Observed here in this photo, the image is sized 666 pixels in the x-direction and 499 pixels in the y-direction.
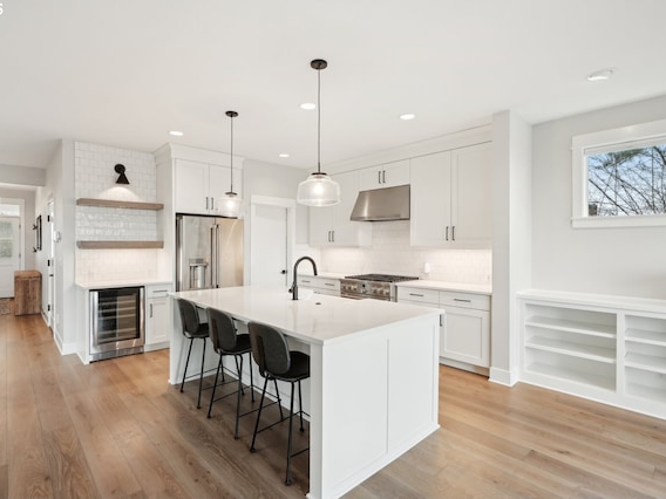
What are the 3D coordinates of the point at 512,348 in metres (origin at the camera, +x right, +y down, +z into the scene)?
(1.74, 0.96, 3.64)

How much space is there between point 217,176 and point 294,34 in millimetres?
3210

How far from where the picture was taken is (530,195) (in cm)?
396

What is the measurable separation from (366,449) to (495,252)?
7.72 ft

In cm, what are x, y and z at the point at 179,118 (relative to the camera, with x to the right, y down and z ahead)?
(-155, -132, 372)

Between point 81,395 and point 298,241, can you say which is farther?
point 298,241

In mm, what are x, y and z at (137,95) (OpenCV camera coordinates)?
(-1659, -1309, 3125)

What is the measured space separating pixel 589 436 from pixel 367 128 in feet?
10.9

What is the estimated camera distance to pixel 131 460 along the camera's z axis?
2306 millimetres

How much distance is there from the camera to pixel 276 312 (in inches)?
102

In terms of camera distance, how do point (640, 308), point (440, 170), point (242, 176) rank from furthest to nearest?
point (242, 176)
point (440, 170)
point (640, 308)

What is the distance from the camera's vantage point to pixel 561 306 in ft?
11.2

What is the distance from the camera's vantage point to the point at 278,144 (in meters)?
4.72

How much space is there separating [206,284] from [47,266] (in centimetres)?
330

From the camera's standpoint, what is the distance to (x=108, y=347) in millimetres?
4351

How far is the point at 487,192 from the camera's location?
4023 mm

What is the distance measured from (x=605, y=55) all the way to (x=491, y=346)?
8.41ft

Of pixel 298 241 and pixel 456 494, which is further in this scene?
pixel 298 241

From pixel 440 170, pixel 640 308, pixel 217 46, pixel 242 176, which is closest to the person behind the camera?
pixel 217 46

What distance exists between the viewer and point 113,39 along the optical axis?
7.43 ft

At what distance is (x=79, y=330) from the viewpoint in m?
4.50

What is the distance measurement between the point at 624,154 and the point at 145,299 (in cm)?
533
